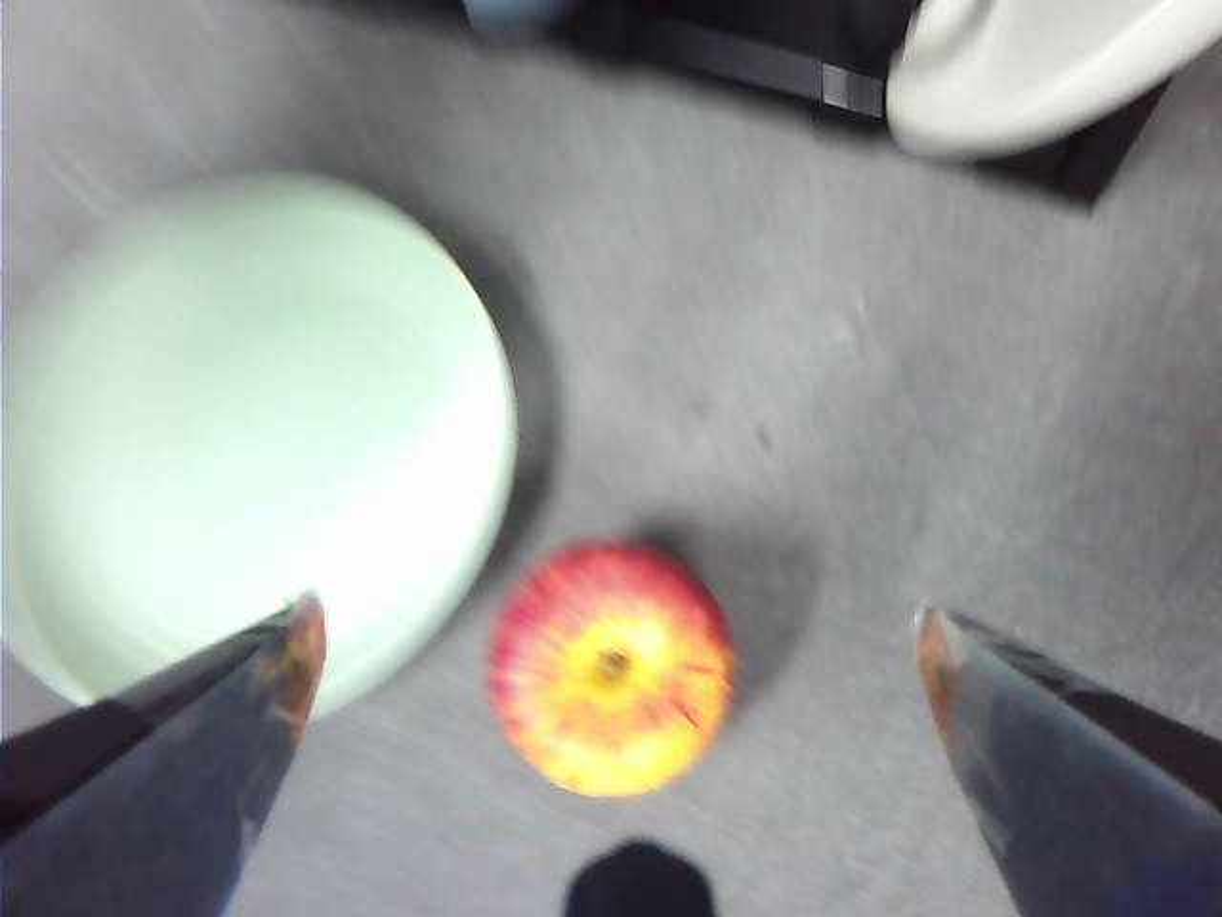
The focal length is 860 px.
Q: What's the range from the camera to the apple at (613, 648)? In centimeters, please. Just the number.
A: 23
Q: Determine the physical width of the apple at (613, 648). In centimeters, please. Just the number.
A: 7
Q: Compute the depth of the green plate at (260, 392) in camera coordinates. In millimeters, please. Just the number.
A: 331
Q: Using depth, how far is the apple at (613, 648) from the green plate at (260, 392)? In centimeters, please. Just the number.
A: 19
